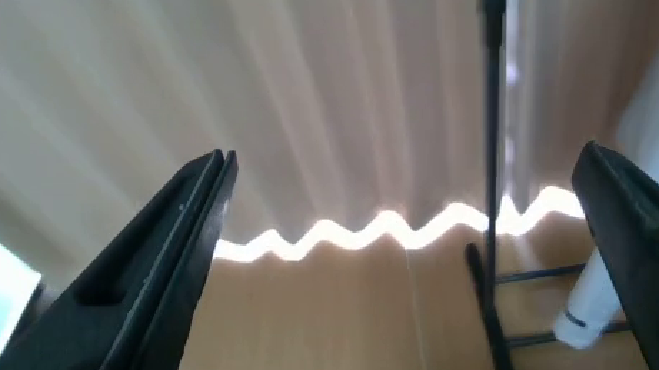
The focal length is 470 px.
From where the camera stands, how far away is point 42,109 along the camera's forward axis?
0.92 m

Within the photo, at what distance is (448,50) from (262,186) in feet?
1.70

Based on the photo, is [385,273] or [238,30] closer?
[238,30]

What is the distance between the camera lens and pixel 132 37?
0.80 meters

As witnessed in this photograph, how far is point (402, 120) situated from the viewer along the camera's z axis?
3.092 ft

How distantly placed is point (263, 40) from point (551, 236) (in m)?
0.85

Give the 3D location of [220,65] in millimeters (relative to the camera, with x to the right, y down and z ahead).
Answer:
(-191, -215, 840)

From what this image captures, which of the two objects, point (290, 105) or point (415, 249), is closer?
point (290, 105)

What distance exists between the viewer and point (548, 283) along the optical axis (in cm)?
106.5

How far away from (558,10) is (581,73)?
0.16m

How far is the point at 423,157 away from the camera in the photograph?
101.7 cm

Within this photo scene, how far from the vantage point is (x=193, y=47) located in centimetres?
81.5

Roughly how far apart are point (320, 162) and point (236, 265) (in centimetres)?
49.1

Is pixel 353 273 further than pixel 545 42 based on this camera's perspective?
Yes

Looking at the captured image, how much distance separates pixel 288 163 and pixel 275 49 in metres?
0.29

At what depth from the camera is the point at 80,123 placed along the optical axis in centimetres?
94.3

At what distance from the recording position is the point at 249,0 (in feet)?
2.45

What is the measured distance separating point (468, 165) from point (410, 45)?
358mm

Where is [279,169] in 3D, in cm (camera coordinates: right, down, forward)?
(-10.9, -3.6, 104.6)

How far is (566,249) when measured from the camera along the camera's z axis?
3.625 feet

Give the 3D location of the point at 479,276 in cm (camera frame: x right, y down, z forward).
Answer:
(37.3, 22.6, 111.9)
